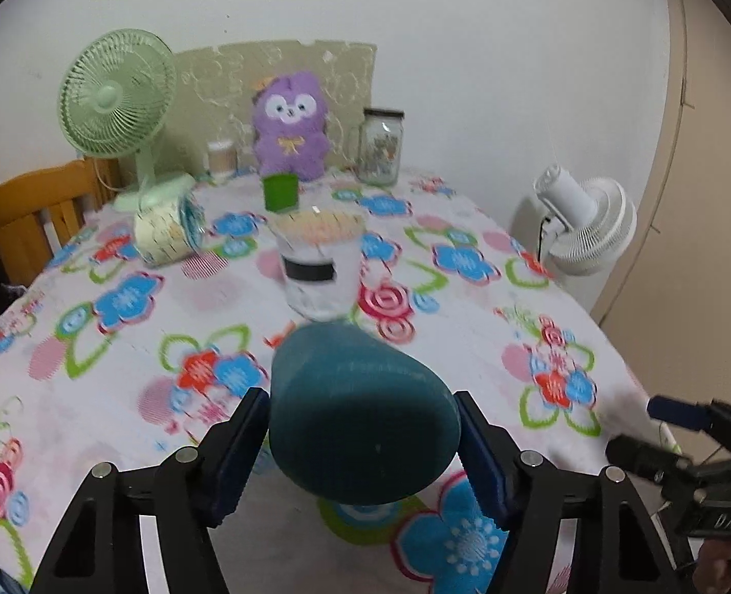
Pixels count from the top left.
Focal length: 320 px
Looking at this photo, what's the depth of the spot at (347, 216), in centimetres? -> Looks like 26.0 centimetres.
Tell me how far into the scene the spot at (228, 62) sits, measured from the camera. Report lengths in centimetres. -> Roughly 44.7 centimetres from the viewpoint.
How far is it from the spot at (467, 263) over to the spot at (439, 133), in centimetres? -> ~44.5 centimetres
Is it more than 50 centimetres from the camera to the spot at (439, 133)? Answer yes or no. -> Yes.
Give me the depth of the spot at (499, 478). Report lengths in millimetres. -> 66 millimetres or so.
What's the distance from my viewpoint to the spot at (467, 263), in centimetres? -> That's 34.8 centimetres.
